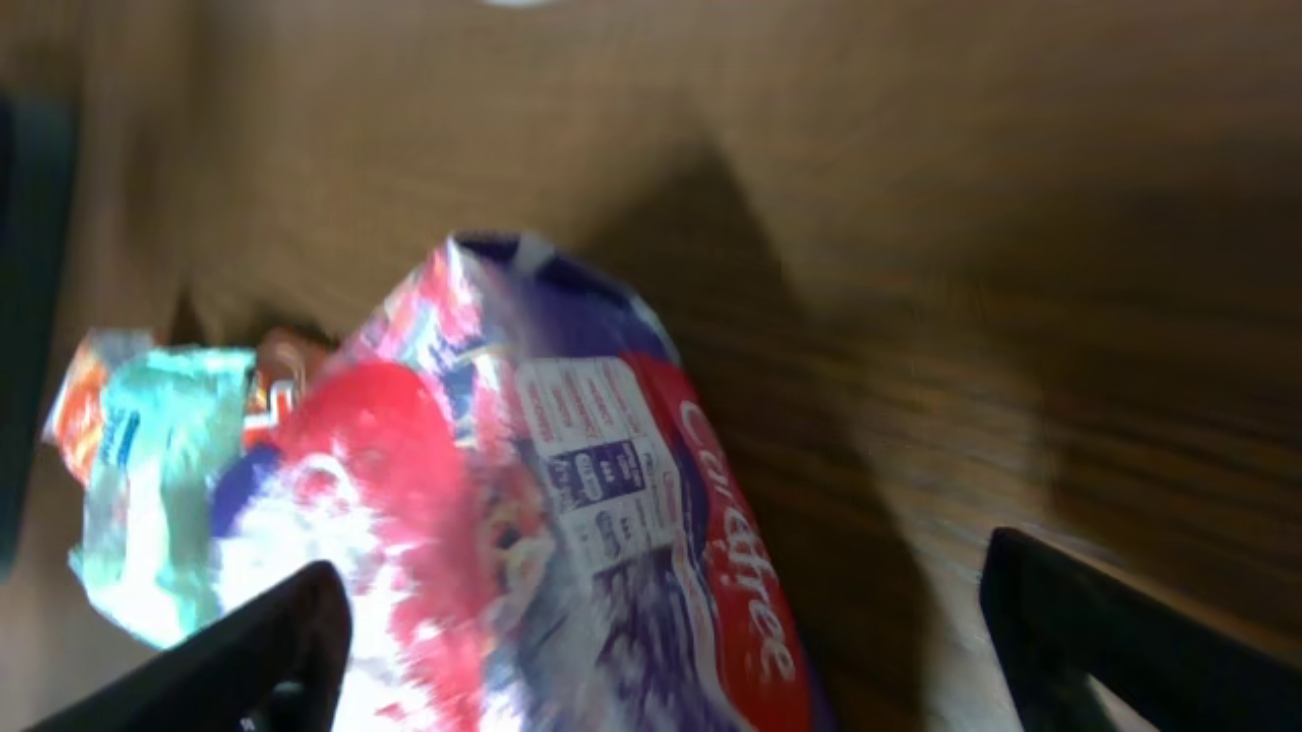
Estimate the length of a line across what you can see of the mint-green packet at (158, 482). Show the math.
Real size ≈ 10.5 cm
Edges: (137, 636), (177, 350)
Apparent size = √((177 - 137)² + (636 - 350)²) = 289 px
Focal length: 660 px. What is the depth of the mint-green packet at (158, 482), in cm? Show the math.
Distance = focal length × real size / apparent size = 660 × 10.5 / 289 = 24.0 cm
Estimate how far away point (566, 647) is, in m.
0.096
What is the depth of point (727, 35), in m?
0.147
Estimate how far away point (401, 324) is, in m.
0.119
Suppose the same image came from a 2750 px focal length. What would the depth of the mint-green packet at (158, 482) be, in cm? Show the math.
Distance = focal length × real size / apparent size = 2750 × 10.5 / 289 = 99.9 cm
